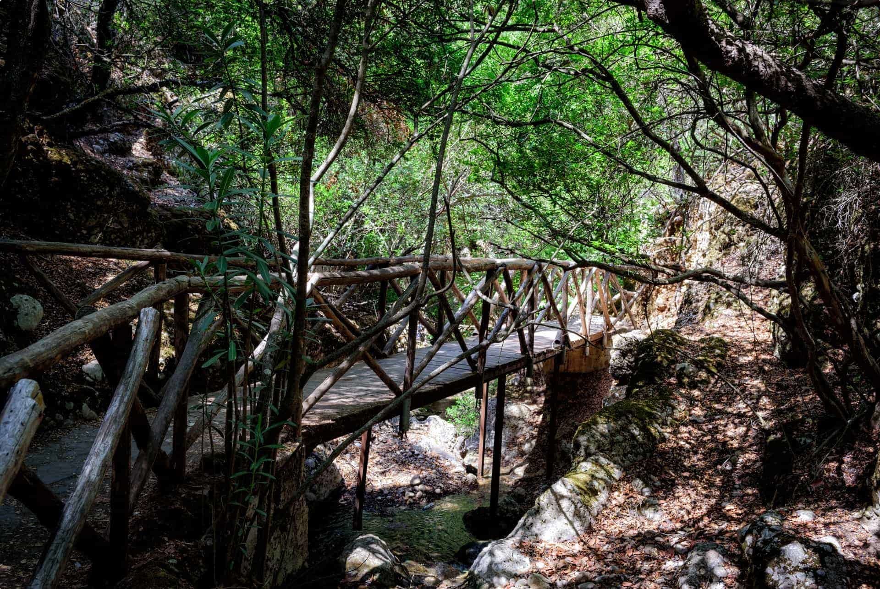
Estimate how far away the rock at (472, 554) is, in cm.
531.2
